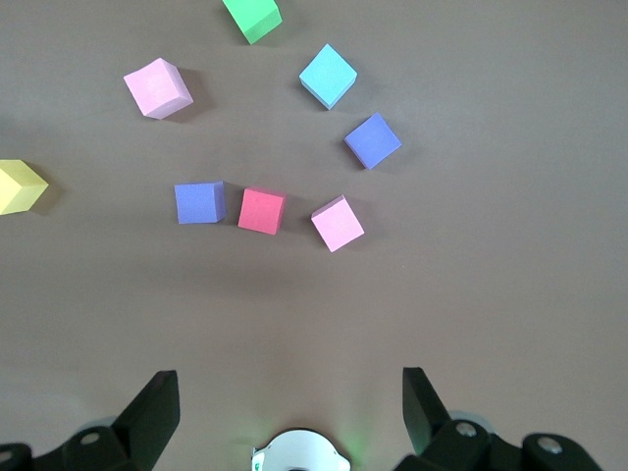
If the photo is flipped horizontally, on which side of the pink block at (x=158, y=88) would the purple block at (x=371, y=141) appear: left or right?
left

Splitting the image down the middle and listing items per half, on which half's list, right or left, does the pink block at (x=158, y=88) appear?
left

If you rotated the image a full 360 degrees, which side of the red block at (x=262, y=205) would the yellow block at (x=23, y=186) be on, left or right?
left

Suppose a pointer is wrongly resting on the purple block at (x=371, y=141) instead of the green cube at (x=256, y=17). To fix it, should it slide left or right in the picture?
left

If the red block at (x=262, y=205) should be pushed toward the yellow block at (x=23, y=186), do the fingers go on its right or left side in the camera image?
right

